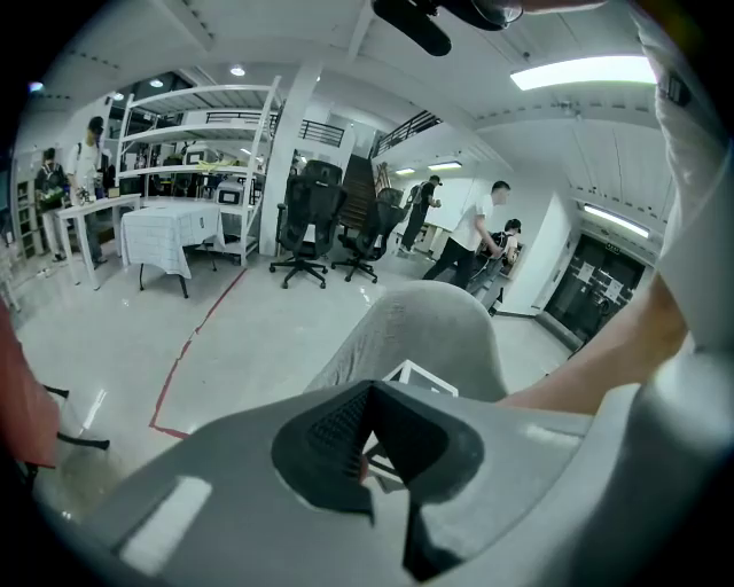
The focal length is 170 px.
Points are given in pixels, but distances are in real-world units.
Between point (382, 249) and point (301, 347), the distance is 1.50 m.
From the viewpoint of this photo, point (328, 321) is 1.37 m away.
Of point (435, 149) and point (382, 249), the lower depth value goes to point (382, 249).
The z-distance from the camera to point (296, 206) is 1.28 m.
